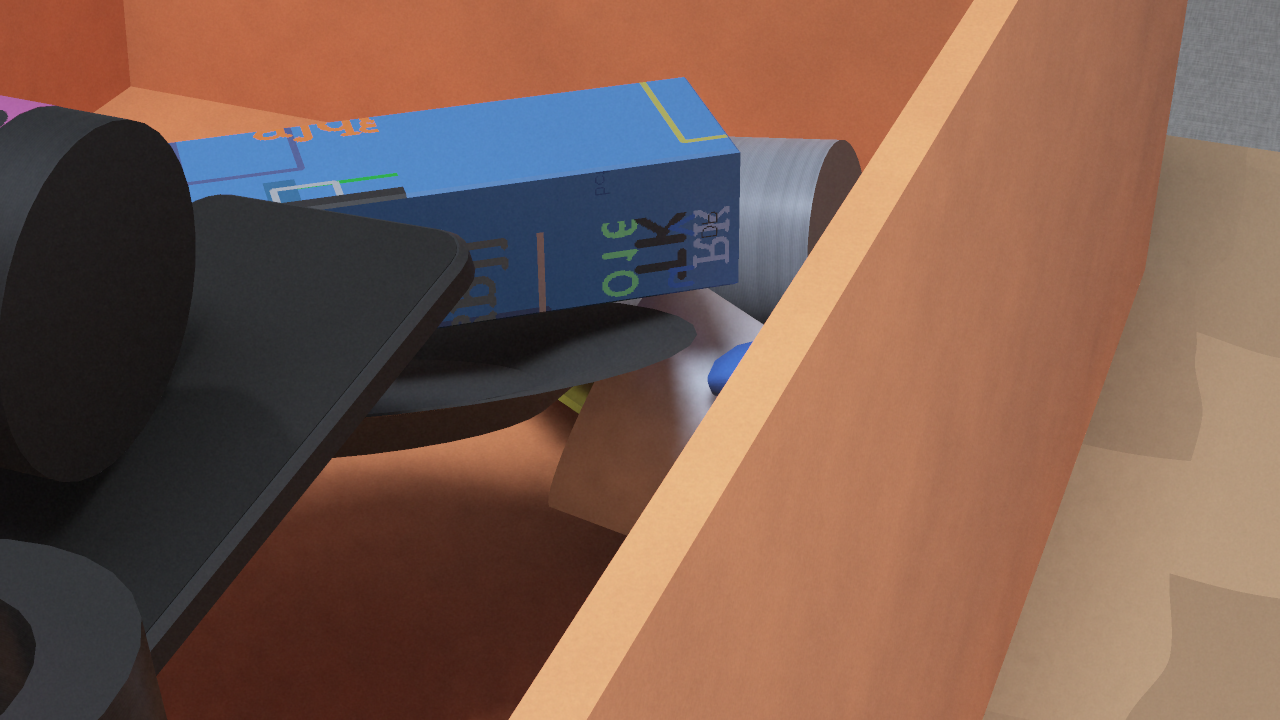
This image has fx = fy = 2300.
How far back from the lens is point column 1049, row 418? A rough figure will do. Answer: 591 mm.
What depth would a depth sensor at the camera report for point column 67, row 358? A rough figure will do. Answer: 404 mm.
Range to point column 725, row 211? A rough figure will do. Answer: 543 mm.
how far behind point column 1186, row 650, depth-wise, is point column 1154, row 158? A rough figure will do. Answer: 135 mm.
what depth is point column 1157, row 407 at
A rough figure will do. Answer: 715 mm.
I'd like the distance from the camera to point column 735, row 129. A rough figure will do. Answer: 815 mm.
